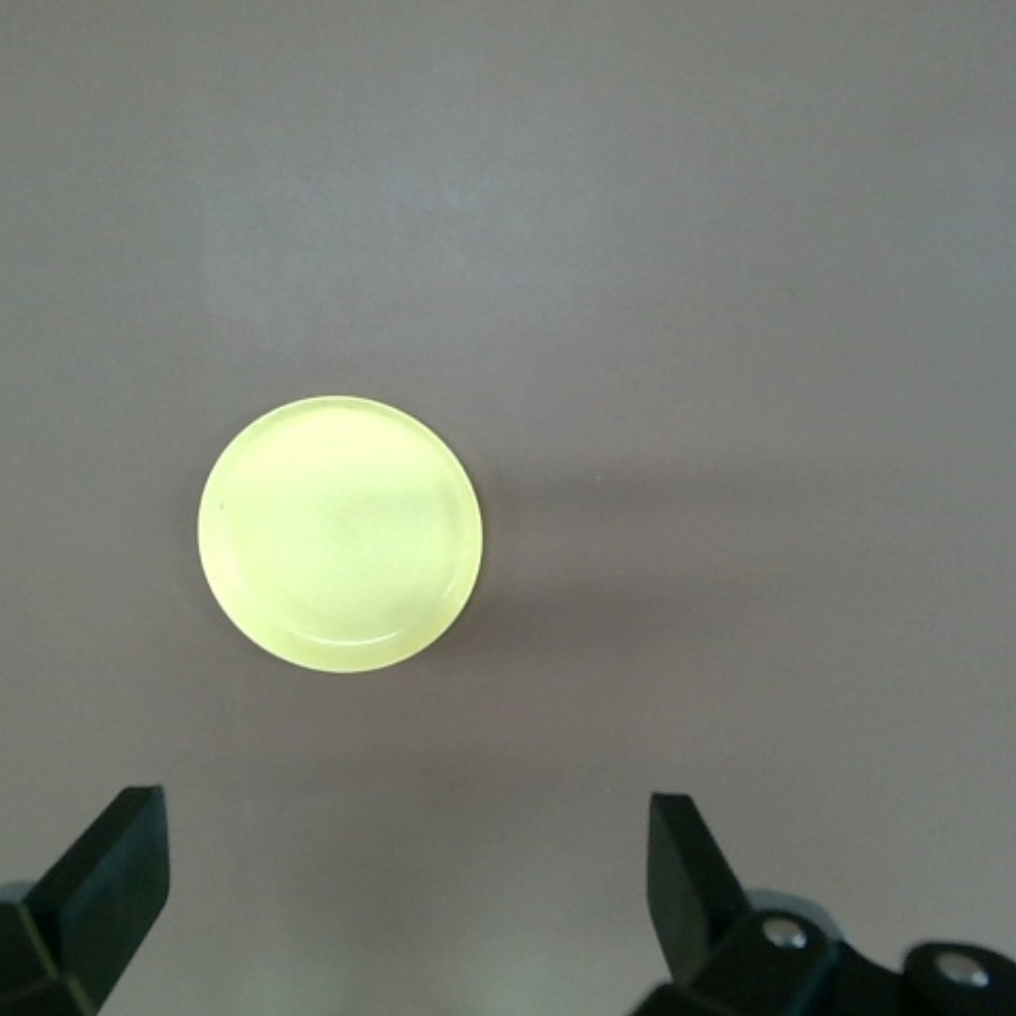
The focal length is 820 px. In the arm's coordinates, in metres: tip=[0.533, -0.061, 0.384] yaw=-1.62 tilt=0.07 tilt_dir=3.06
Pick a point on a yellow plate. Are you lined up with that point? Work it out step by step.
Yellow plate: at (339, 528)
Spot straight below the gripper: (447, 498)
Gap right in the picture ≈ -0.072 m
Gap up in the picture ≈ -0.021 m
Picture right, in the arm's axes = (cos(yaw), sin(yaw)) = (cos(-1.62), sin(-1.62)) = (-0.049, -0.999)
Picture up, in the arm's axes = (-sin(yaw), cos(yaw)) = (0.999, -0.049)
Move = gap right · picture right + gap up · picture up = -0.072 · (-0.049, -0.999) + (-0.021) · (0.999, -0.049) = (-0.017, 0.073) m
New position = tip + move = (0.533, -0.061) + (-0.017, 0.073) = (0.516, 0.012) m
Length of the move = √((-0.017)² + 0.073²) = 0.075 m
Lined up (within 0.02 m)? 0.075 ≥ 0.02, so no
